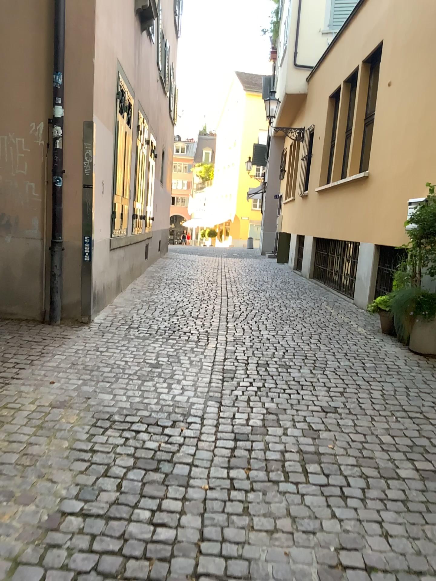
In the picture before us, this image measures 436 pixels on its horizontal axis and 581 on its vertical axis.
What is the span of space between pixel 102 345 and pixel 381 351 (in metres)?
2.70

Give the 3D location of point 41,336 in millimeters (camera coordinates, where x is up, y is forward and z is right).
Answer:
(-477, 4461, -1622)

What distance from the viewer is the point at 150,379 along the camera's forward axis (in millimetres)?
3621

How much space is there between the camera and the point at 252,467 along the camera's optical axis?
96.3 inches

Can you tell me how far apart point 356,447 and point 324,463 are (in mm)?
301

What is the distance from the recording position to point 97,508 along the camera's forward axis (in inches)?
78.8

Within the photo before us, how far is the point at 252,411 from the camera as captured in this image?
318 cm

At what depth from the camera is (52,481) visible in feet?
7.13

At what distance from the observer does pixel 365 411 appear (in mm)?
3264

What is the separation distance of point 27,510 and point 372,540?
54.5 inches

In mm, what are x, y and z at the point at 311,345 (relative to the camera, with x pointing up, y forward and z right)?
(-607, 4836, 937)

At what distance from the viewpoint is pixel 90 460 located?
7.83 ft

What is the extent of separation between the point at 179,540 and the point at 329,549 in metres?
0.57

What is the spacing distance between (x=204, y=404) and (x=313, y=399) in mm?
787

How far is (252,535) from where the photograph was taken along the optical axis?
190 centimetres

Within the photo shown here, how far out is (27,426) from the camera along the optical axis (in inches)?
106

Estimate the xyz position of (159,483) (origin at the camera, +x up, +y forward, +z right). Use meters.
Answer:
(-0.92, 2.24, -0.27)
